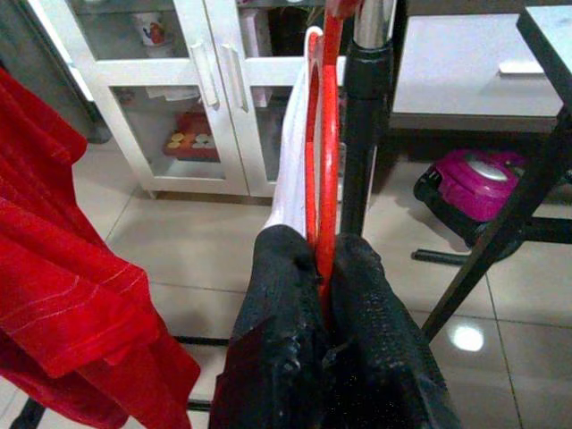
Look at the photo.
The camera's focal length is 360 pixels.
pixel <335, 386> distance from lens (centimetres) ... 6.2
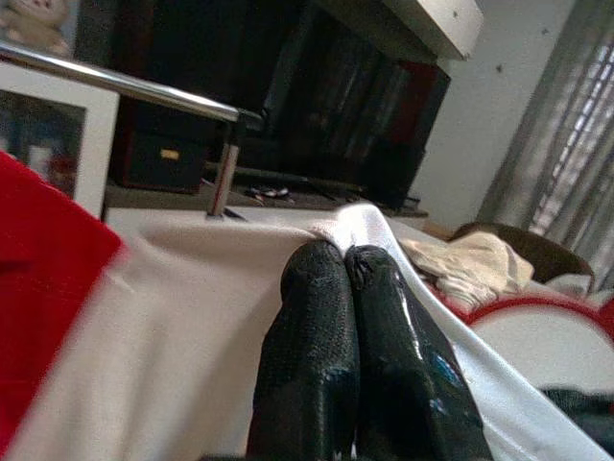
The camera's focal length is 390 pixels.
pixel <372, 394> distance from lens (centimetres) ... 6.1
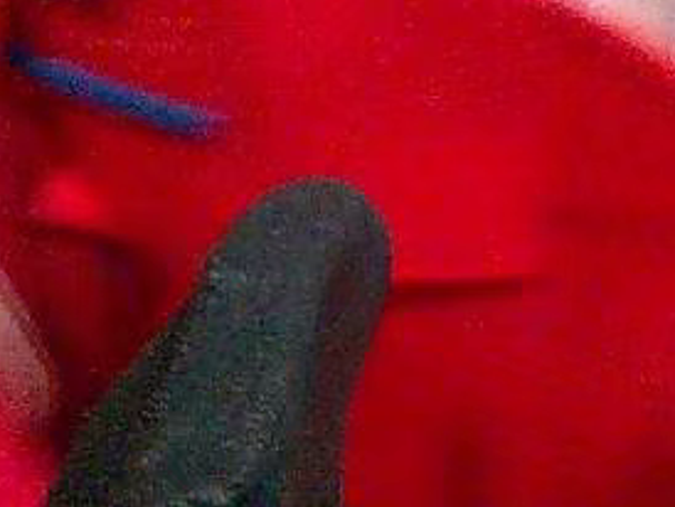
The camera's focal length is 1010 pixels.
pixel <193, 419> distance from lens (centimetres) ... 6.6
